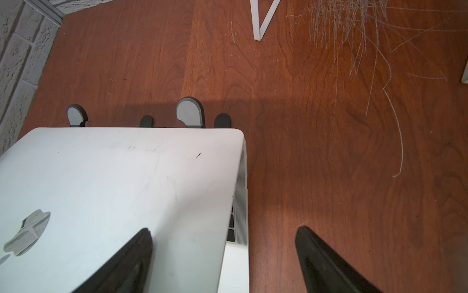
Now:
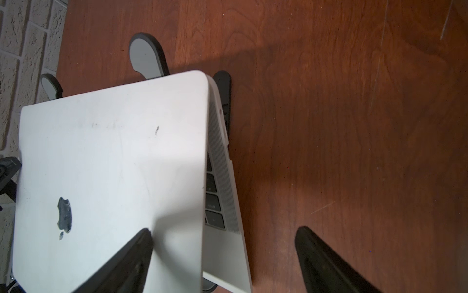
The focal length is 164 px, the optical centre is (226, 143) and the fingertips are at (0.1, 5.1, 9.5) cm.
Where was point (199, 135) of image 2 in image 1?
[235, 163]
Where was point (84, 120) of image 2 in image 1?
[121, 144]
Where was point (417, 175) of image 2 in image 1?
[359, 200]
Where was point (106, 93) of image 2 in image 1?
[152, 130]
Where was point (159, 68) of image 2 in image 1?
[200, 121]
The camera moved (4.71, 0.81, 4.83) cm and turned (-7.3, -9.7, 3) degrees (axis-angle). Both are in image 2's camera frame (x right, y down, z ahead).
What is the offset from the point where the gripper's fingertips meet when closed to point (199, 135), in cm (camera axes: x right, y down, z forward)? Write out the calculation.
Same point in image 1: (235, 163)
Lens distortion: small
Corrected for the turn = (235, 163) rotated by (7.3, 9.7, -3) degrees = (264, 141)
Shift in x = 264 - 199 = 65 px
Pixels from centre = 264 - 226 = 38 px
Depth = (focal length * move right - pixels from centre * move ahead) / shift = (164 * 4.71 - 38 * 4.83) / 65 = (772.44 - 183.54) / 65 = 588.9 / 65 = 9.1 cm
Right of the camera = (x - centre x) * depth / focal length = (199 - 226) * 9.1 / 164 = -1.5 cm
Down from the camera = (y - centre y) * depth / focal length = (135 - 143) * 9.1 / 164 = -0.4 cm
Offset = (right, down, depth) - fingertips = (-1.5, -0.4, 9.1) - (0.1, 5.1, 9.5) = (-1.6, -5.5, -0.4) cm
Between the fingers? no
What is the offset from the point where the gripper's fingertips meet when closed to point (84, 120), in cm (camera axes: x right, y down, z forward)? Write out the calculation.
Same point in image 1: (121, 144)
Lens distortion: small
Corrected for the turn = (121, 144) rotated by (7.3, 9.7, -3) degrees = (156, 128)
Shift in x = 156 - 84 = 72 px
Pixels from centre = 156 - 226 = -70 px
Depth = (focal length * move right - pixels from centre * move ahead) / shift = (164 * 4.71 - (-70) * 4.83) / 72 = (772.44 - (-338.1)) / 72 = 1110.54 / 72 = 15.4 cm
Right of the camera ≈ -13.2 cm
Down from the camera ≈ -2.0 cm
Offset = (right, down, depth) - fingertips = (-13.2, -2.0, 15.4) - (0.1, 5.1, 9.5) = (-13.3, -7.1, 5.9) cm
Between the fingers? no
